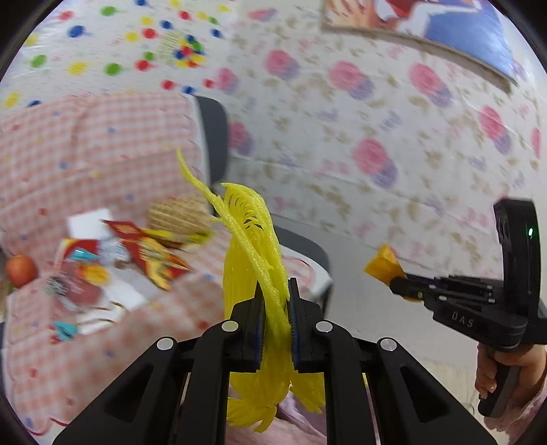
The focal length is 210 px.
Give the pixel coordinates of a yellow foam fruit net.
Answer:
(251,246)

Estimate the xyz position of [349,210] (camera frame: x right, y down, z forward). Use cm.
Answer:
(23.2, -7.1, 63.1)

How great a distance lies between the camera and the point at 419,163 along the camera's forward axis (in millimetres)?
478

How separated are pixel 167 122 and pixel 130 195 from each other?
19.4cm

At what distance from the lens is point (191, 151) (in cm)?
47.2

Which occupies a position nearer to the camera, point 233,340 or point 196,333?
point 233,340

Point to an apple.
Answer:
(21, 270)

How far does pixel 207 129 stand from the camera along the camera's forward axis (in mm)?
493

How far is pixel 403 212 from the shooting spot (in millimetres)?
544

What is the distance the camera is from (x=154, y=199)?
0.43m

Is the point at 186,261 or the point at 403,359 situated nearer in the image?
the point at 403,359

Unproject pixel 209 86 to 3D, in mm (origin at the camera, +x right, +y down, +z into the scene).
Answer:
(-260, -579, 654)

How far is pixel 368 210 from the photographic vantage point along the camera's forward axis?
60.0cm

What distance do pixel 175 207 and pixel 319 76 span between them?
57.8cm

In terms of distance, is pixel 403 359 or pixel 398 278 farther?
pixel 398 278

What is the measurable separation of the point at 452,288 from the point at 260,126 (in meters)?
0.73

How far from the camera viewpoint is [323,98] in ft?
1.81

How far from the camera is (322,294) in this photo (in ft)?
1.14

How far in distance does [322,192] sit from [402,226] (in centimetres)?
27.7
